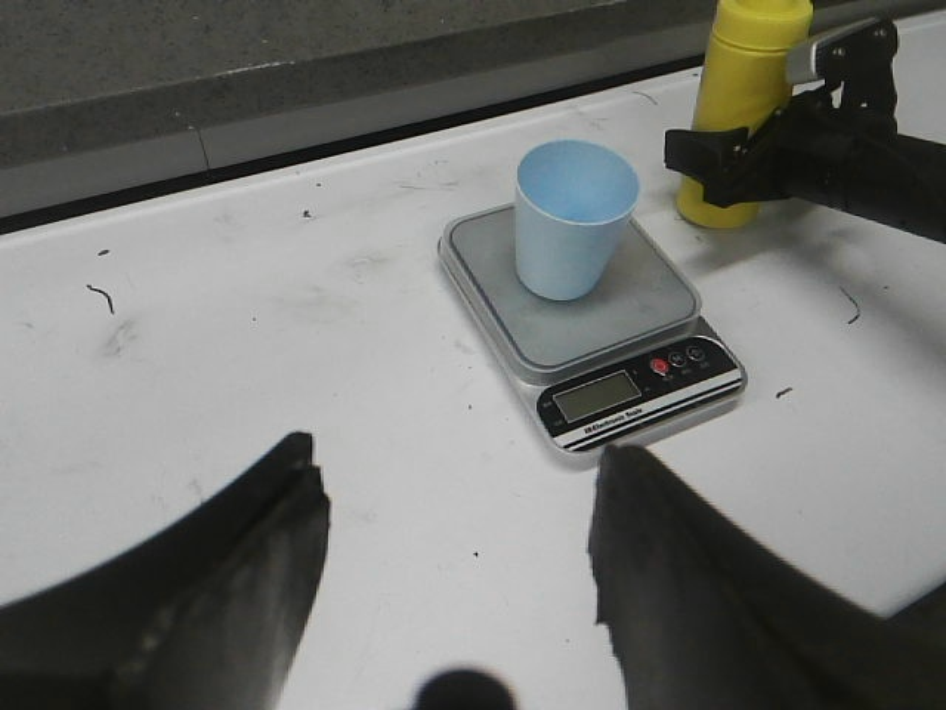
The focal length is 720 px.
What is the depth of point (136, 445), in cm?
43.6
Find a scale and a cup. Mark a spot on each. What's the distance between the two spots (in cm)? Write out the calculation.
Scale: at (625, 363), depth ≈ 47.3 cm
Cup: at (577, 188), depth ≈ 47.0 cm
Offset in the image plane ≈ 11.8 cm
Depth offset = 47.3 - 47.0 = 0.3 cm
Total distance = √(offset in the image plane² + depth offset²) = √(11.8² + 0.3²) = 11.8 cm
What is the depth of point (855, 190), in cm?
46.2
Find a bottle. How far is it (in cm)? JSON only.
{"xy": [744, 88], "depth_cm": 49.4}
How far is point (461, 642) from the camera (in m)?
0.378
